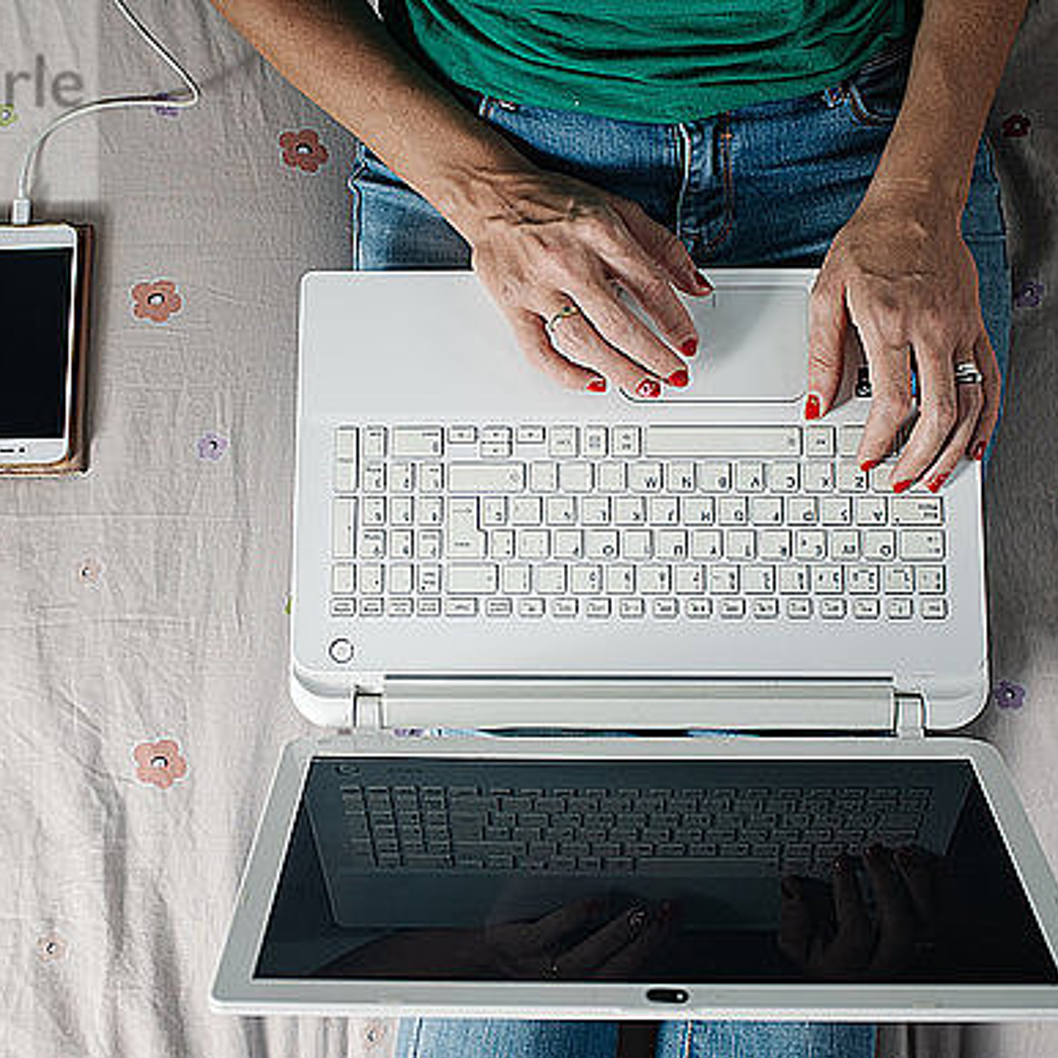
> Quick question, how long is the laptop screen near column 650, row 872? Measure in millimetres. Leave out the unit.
342
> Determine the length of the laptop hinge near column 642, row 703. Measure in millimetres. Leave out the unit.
256
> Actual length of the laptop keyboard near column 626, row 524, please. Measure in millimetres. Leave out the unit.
313
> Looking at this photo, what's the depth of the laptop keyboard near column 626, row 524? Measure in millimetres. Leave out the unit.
1184
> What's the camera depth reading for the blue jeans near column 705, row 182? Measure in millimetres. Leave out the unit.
1325
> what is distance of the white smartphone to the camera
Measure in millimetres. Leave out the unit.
1456
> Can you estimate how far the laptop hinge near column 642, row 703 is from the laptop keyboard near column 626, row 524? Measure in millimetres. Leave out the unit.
94
